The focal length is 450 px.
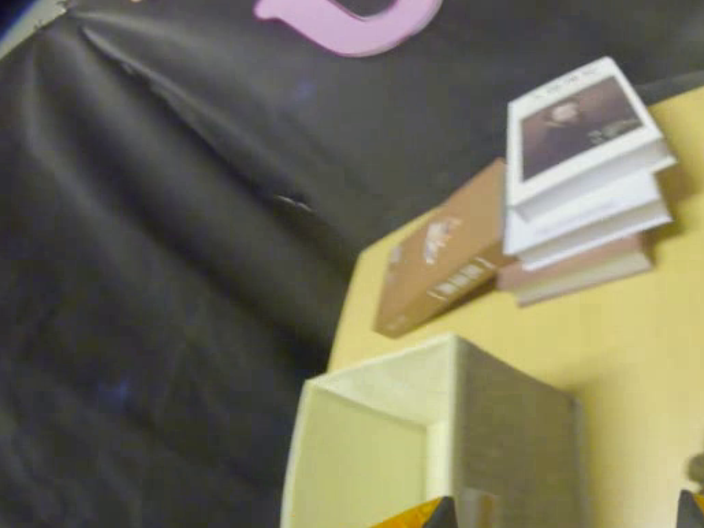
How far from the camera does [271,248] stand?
990 millimetres

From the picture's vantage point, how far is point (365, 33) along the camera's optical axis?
2.467 feet

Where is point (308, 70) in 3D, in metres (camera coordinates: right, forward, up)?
(-0.135, 0.842, 0.438)

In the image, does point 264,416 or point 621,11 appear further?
point 264,416

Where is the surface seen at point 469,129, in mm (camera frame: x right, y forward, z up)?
(202, 821, 301)

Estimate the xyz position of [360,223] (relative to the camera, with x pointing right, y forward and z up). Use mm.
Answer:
(16, 1070, 107)

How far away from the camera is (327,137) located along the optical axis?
93.8cm

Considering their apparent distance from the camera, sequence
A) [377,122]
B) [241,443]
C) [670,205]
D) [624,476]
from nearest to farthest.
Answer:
1. [624,476]
2. [670,205]
3. [241,443]
4. [377,122]

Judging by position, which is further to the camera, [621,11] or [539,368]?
[621,11]

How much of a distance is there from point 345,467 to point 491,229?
32.3 cm

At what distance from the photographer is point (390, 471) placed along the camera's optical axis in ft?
1.37

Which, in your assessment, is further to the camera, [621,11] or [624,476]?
[621,11]

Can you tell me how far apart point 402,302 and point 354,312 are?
246 mm

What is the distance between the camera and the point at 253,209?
3.265 ft

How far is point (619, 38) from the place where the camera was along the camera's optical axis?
1.877ft

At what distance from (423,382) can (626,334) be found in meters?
0.19

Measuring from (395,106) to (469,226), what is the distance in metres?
0.44

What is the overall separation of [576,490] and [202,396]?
2.293ft

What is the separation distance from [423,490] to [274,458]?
0.47 m

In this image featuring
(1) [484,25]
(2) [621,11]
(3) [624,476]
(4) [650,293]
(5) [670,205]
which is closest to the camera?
(3) [624,476]

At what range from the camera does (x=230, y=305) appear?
2.976 ft

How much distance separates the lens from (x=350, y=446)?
410mm

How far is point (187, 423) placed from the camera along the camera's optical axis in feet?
2.46
